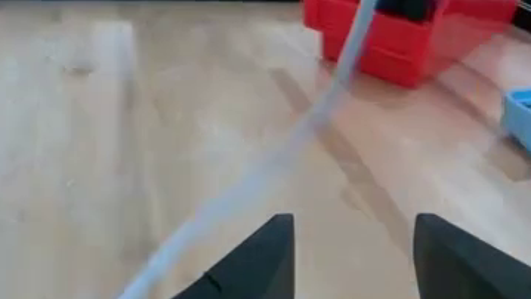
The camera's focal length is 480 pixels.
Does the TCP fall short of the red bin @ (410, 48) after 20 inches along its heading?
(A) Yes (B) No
B
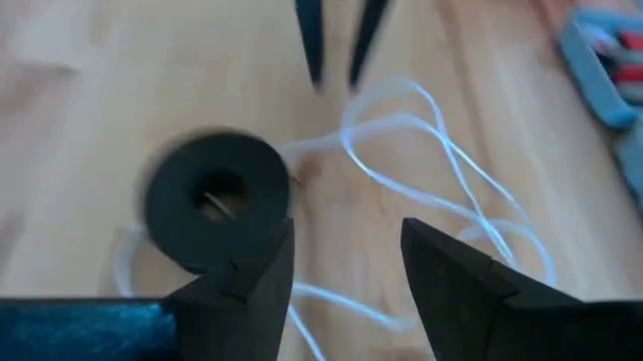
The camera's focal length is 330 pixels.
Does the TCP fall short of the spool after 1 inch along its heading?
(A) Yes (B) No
A
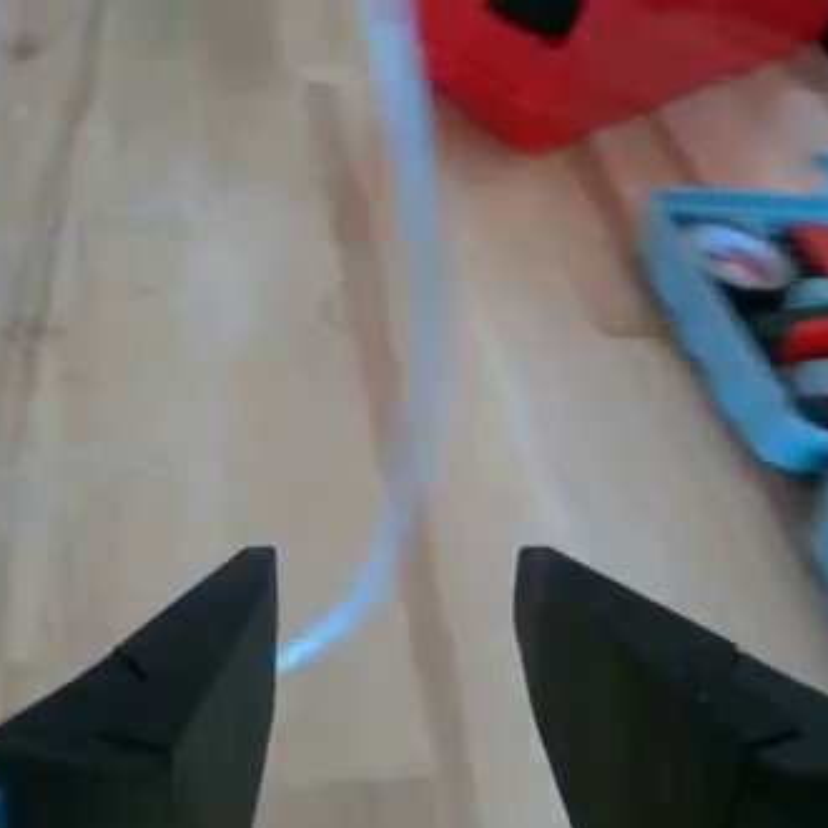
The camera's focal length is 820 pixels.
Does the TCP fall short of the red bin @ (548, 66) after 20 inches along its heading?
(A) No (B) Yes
A
